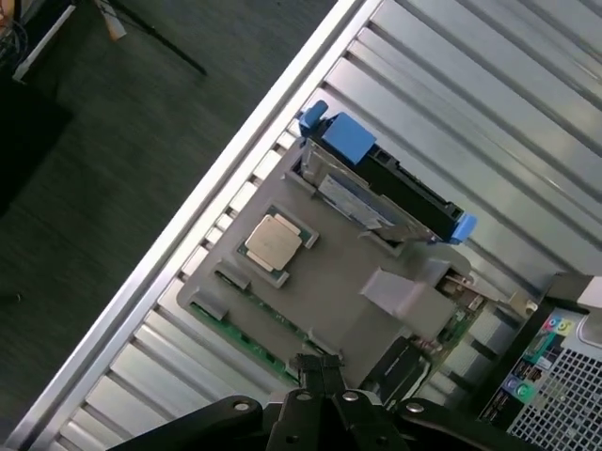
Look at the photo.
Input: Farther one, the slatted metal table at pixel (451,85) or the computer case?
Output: the slatted metal table
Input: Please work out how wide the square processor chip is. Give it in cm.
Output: 4.3 cm
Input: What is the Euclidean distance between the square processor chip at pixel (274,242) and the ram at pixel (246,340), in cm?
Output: 9.6 cm
